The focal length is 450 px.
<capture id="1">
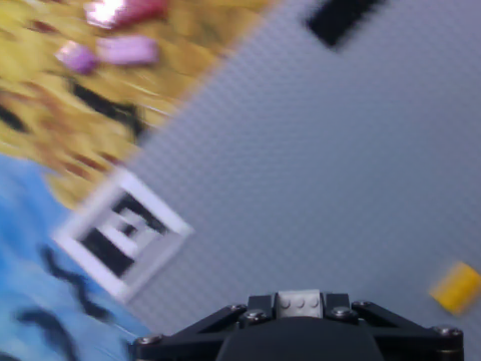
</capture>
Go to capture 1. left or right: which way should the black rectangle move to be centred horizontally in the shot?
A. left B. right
B
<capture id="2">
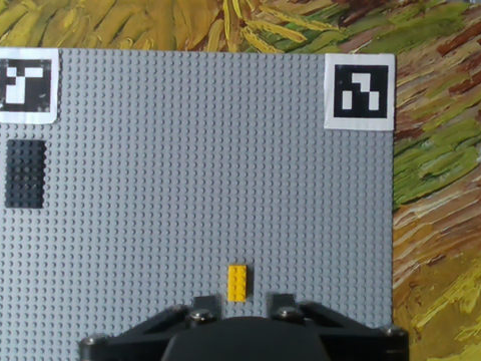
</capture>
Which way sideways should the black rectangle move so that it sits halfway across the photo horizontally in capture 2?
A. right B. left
A
